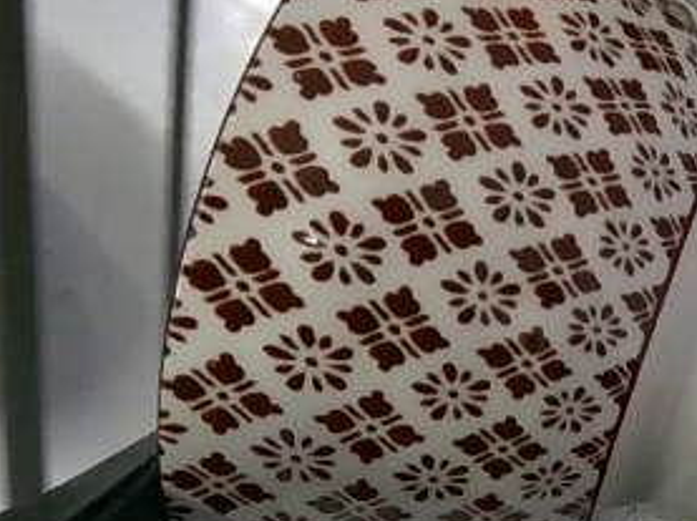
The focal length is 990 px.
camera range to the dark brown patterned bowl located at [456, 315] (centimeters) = 10.0
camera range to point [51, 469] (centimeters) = 33.8
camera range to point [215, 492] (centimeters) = 11.1
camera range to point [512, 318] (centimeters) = 10.0
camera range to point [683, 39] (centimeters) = 11.6
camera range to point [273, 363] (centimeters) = 10.2
